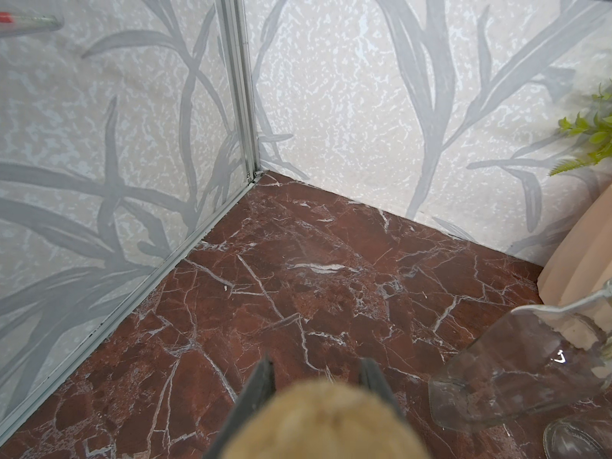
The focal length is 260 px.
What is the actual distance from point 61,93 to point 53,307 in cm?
25.4

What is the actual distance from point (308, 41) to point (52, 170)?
0.397 metres

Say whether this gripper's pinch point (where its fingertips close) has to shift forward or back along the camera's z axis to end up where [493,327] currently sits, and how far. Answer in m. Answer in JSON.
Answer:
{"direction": "forward", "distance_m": 0.125}

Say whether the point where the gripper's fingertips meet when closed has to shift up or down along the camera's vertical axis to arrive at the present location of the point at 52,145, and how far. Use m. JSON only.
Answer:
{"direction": "up", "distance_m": 0.139}

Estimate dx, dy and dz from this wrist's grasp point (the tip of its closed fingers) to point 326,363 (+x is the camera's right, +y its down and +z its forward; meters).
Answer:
(0.023, 0.120, 0.251)

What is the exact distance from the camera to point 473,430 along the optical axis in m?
0.281

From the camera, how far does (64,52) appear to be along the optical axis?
0.288m

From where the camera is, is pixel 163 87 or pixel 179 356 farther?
pixel 163 87

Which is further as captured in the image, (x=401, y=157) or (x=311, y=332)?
(x=401, y=157)

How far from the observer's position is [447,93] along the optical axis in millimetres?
393

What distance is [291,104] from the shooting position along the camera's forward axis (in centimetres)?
51.7

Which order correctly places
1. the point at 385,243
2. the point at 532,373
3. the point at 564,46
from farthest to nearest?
the point at 385,243
the point at 564,46
the point at 532,373

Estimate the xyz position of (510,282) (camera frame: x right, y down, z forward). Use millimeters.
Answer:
(361, 87, 437)

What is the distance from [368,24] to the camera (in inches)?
15.10

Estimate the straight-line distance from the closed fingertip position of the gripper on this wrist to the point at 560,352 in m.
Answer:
0.187

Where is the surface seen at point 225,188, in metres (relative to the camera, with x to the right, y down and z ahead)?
(-0.184, -0.088, 0.606)

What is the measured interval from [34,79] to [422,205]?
586mm

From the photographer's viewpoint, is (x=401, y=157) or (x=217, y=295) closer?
(x=217, y=295)

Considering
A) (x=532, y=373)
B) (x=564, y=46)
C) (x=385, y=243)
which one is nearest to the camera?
(x=532, y=373)

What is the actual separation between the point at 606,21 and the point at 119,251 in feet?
2.313

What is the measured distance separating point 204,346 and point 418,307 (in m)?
0.322

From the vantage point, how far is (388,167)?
0.511m

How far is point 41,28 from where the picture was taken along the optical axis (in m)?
0.268

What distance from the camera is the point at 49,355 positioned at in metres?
0.370

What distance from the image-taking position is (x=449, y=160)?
0.452 metres

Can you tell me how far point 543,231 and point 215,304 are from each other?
1.918ft

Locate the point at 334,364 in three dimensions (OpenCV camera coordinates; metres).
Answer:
(0.039, 0.170, 0.346)
